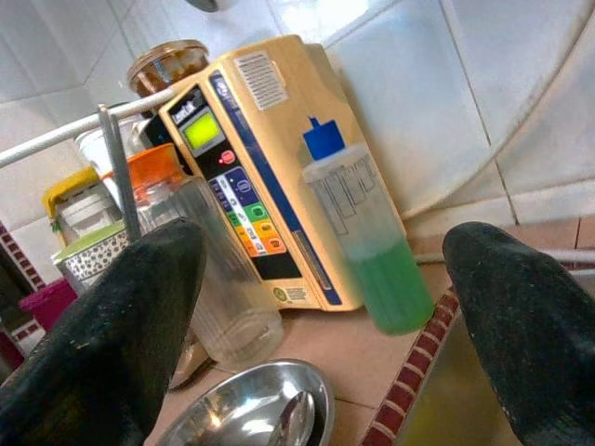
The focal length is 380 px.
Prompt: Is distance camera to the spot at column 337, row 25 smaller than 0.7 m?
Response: Yes.

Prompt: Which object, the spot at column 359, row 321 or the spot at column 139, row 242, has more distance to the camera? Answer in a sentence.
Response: Of the spot at column 359, row 321 and the spot at column 139, row 242, the camera is farther from the spot at column 359, row 321.

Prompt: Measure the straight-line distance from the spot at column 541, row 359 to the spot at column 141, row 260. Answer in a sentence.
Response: The straight-line distance between the spot at column 541, row 359 and the spot at column 141, row 260 is 0.074 m.

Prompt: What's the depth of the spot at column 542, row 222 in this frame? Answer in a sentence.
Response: From where the picture was taken, the spot at column 542, row 222 is about 0.400 m away.

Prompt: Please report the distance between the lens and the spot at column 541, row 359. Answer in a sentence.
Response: The image puts the spot at column 541, row 359 at a depth of 0.063 m.

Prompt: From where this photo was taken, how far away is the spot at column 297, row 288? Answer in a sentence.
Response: The spot at column 297, row 288 is at a depth of 0.410 m.

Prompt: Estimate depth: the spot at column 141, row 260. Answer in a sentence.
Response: The camera is separated from the spot at column 141, row 260 by 0.071 m.

